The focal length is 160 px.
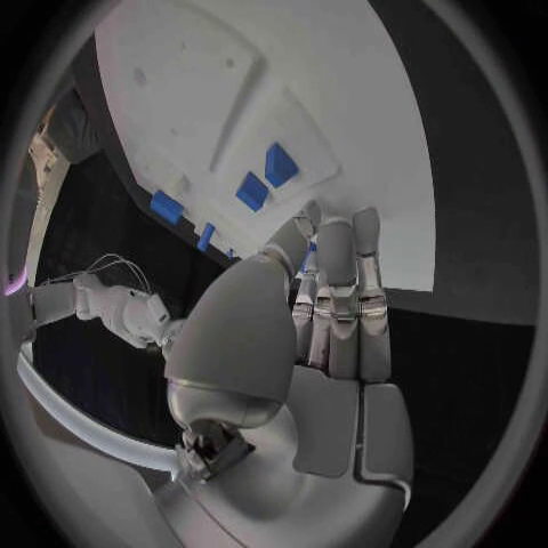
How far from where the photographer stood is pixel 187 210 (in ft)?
0.89

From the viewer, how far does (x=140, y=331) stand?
260 mm

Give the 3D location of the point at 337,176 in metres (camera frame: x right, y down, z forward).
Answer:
(0.041, -0.054, 0.094)

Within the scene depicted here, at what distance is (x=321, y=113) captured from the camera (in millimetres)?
64

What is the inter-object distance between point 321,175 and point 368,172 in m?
0.03

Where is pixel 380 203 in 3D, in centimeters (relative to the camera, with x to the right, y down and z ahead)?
(7.6, -4.2, 9.5)

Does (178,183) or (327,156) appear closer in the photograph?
(327,156)

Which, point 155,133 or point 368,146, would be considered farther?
point 155,133

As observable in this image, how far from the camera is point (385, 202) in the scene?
0.299 ft

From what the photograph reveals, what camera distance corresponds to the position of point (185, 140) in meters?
0.11

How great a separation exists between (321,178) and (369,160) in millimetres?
32

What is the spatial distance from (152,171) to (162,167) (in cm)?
2.6

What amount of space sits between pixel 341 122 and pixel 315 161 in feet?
0.08

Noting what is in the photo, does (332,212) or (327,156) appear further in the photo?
(332,212)

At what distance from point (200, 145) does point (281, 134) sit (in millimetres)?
79

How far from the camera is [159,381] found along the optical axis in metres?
1.05

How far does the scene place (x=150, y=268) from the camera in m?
0.82

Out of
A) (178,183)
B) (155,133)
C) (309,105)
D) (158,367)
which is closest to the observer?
(309,105)

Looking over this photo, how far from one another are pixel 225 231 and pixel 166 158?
0.419 ft

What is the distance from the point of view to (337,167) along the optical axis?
8.2cm

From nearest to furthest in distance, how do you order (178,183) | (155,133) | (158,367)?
(155,133) < (178,183) < (158,367)

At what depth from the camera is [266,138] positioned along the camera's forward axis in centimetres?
8.4

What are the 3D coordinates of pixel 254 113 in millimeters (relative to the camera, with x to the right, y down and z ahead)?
(-14, -78, 74)
